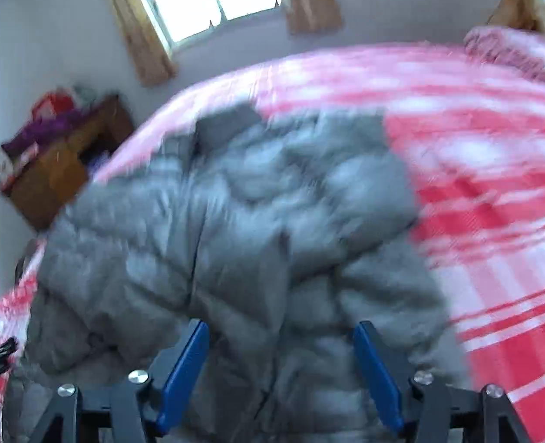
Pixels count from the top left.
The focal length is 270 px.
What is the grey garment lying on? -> It is lying on a bed with a red and white cover.
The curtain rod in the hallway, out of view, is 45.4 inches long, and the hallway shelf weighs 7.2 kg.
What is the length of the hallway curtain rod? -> The hallway curtain rod is 45.4 inches long.
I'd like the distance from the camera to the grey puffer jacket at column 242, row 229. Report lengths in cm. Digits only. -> 19.8
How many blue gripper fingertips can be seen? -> There are two blue gripper fingertips.
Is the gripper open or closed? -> The gripper is open.
